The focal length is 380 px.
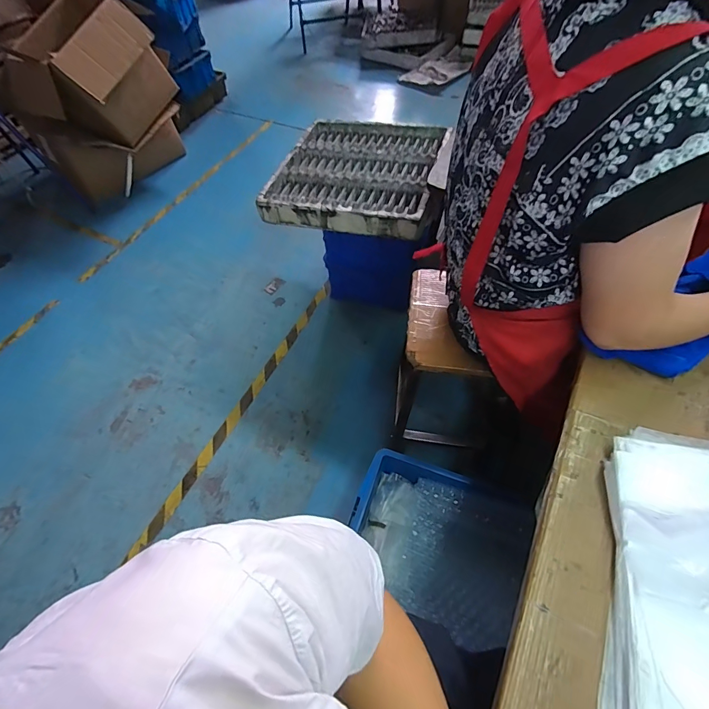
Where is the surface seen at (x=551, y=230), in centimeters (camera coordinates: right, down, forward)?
(21.2, -13.4, 41.0)

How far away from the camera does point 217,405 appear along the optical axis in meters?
1.34

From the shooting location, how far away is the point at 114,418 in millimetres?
1330

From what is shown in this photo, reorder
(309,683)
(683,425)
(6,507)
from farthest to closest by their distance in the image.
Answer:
(6,507), (683,425), (309,683)

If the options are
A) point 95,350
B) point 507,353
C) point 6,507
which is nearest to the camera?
point 507,353

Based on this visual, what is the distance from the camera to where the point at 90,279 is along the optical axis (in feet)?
5.67

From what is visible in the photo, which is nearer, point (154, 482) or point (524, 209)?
point (524, 209)

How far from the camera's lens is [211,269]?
171.3 cm

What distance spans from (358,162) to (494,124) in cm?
98.2

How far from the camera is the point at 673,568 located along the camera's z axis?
0.36m

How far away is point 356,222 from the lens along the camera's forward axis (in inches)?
45.56

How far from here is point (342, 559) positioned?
10.08 inches

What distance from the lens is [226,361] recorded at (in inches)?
57.19

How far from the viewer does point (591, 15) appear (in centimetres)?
34.9

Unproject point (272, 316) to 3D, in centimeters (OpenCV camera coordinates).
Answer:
(-33.5, -15.5, 156.2)

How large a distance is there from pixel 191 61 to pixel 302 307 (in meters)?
1.79

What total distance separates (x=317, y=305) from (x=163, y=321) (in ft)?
2.08

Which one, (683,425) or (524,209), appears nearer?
(524,209)

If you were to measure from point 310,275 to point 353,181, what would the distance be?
1.575 ft

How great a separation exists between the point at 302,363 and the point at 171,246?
93.7cm

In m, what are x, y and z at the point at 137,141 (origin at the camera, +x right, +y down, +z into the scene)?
(-1.073, -1.052, 1.879)

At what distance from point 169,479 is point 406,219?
1091 mm

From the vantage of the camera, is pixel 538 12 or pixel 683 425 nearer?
pixel 538 12
